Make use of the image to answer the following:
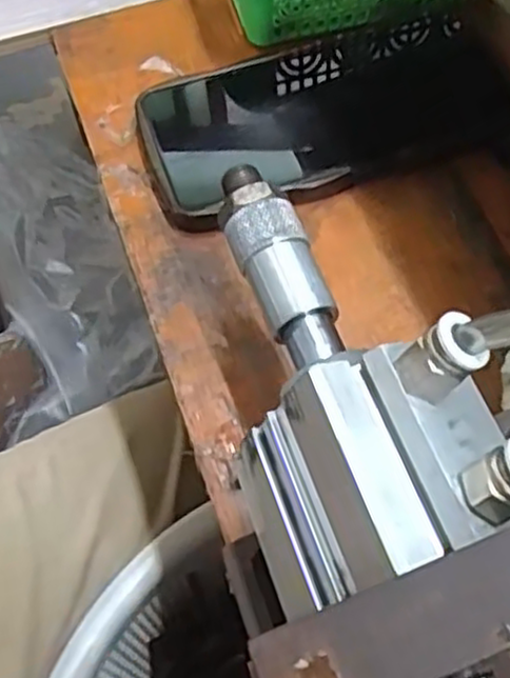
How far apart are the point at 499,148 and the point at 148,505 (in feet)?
0.89

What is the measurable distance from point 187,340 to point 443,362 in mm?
136

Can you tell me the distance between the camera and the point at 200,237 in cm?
31.9

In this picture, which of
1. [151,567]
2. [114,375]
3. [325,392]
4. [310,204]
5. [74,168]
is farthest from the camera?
[74,168]

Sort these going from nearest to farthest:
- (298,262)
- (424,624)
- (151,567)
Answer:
(424,624)
(298,262)
(151,567)

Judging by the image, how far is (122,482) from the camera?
0.45 metres

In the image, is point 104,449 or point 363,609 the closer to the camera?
point 363,609

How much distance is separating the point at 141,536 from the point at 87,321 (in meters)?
0.17

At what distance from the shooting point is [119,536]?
43.5 centimetres

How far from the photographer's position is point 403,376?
189 mm

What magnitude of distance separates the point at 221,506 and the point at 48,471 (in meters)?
0.19

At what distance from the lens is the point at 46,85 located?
126.3 centimetres

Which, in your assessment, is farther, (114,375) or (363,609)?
(114,375)

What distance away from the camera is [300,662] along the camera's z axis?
0.535ft

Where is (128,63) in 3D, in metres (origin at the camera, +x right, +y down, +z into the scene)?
(-0.062, -0.135, 0.363)

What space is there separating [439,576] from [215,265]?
0.18 metres

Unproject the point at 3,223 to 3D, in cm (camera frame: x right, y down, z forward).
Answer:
(-19.5, -9.0, 58.4)

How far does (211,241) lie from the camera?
0.32 m

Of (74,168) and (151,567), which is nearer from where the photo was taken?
(151,567)

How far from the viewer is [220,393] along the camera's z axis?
0.945 feet

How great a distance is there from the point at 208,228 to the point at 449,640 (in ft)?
0.66

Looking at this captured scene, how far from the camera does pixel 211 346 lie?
0.977 ft

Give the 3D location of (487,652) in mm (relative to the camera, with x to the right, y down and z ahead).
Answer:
(44, 59, 155)
